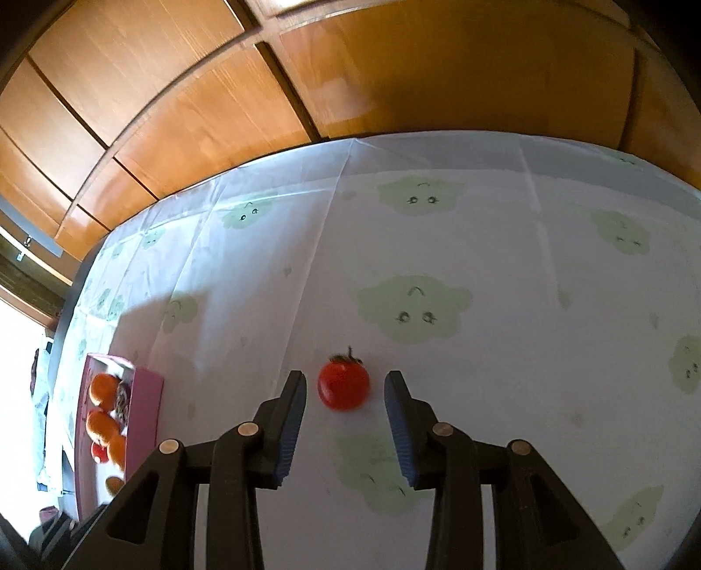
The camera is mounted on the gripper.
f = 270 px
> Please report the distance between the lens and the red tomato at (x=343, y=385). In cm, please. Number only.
13.0
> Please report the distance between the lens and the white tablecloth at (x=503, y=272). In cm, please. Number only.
14.4
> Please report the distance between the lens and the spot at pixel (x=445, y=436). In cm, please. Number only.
7.2
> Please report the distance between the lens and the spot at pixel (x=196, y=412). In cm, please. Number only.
17.0
